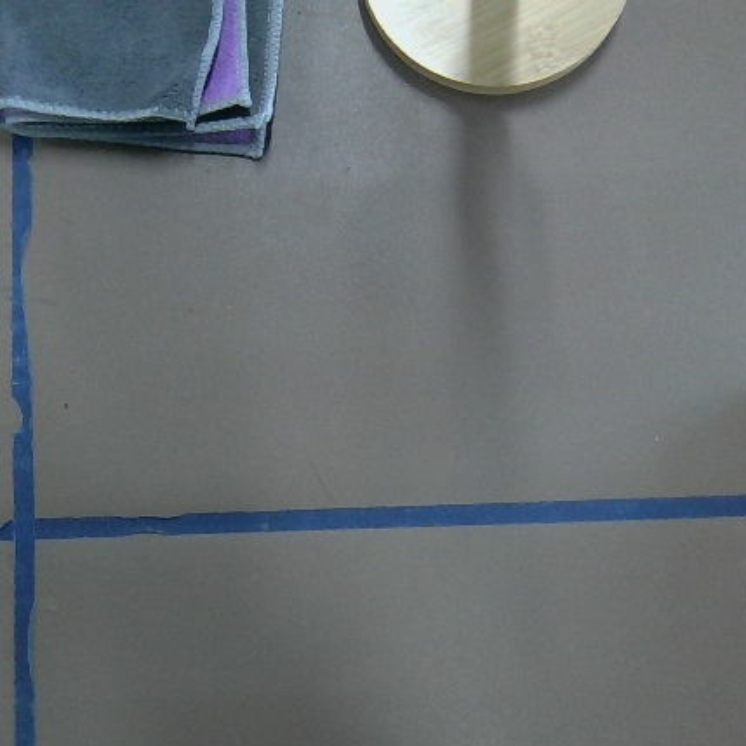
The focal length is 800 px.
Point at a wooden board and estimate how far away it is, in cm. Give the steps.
Pixel: (470, 44)
Endpoints: (392, 46), (599, 46)
Apparent size = 599 - 392 = 207 px
Real size ~ 9.6 cm
Distance from the camera = focal length * real size / apparent size = 800 * 9.6 / 207 = 37.1 cm
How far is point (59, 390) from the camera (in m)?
0.382
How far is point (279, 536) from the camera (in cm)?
37.6
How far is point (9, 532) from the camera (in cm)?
37.8
